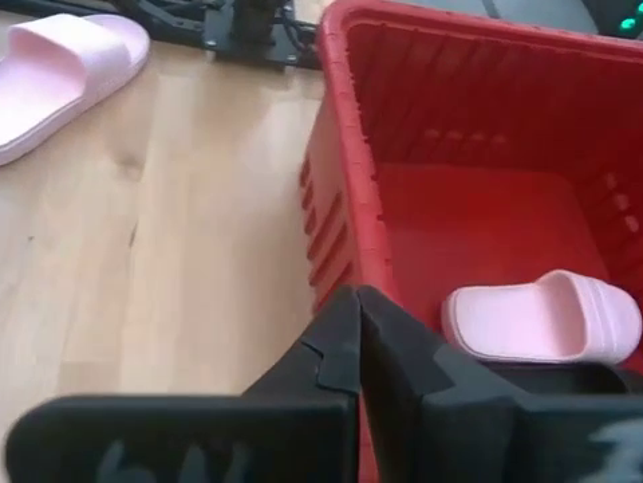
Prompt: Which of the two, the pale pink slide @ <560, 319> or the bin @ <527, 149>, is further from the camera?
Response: The bin is further.

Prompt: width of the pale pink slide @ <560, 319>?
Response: roughly 0.097 metres

